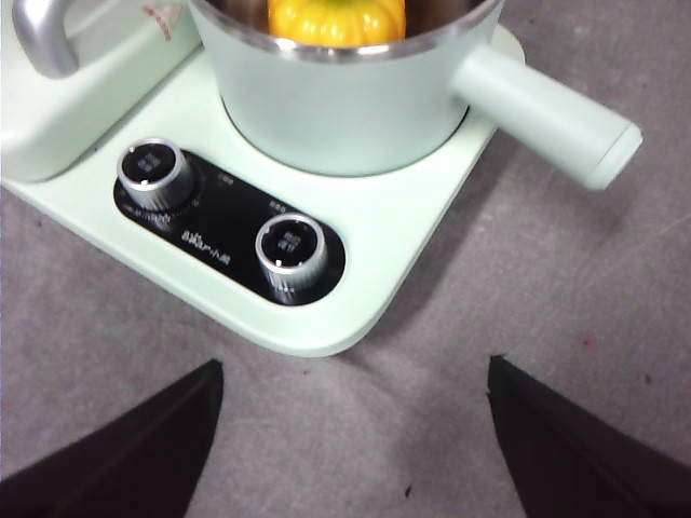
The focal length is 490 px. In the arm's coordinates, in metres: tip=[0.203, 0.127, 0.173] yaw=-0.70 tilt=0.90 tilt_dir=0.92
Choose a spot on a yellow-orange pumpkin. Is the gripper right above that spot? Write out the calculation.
Yellow-orange pumpkin: at (337, 19)
Going straight down, the gripper lands at: (369, 462)
Gap right in the picture ≈ -0.014 m
Gap up in the picture ≈ 0.200 m
Picture right, in the arm's axes = (cos(yaw), sin(yaw)) = (cos(-0.70), sin(-0.70)) = (0.765, -0.644)
Picture up, in the arm's axes = (-sin(yaw), cos(yaw)) = (0.644, 0.765)
Move = gap right * picture right + gap up * picture up = -0.014 * (0.765, -0.644) + 0.200 * (0.644, 0.765) = (0.118, 0.162) m
Target = tip + move = (0.203, 0.127) + (0.118, 0.162) = (0.321, 0.289) m
Distance to move = sqrt(0.118^2 + 0.162^2) = 0.200 m
Lined up (within 0.02 m)? 0.200 >= 0.02, so no
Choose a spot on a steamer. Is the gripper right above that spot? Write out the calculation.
Steamer: at (356, 108)
Going straight down, the gripper lands at: (369, 462)
Gap right in the picture ≈ -0.003 m
Gap up in the picture ≈ 0.134 m
Picture right, in the arm's axes = (cos(yaw), sin(yaw)) = (cos(-0.70), sin(-0.70)) = (0.765, -0.644)
Picture up, in the arm's axes = (-sin(yaw), cos(yaw)) = (0.644, 0.765)
Move = gap right * picture right + gap up * picture up = -0.003 * (0.765, -0.644) + 0.134 * (0.644, 0.765) = (0.084, 0.104) m
Target = tip + move = (0.203, 0.127) + (0.084, 0.104) = (0.287, 0.231) m
Distance to move = sqrt(0.084^2 + 0.104^2) = 0.134 m
Lined up (within 0.02 m)? 0.134 >= 0.02, so no
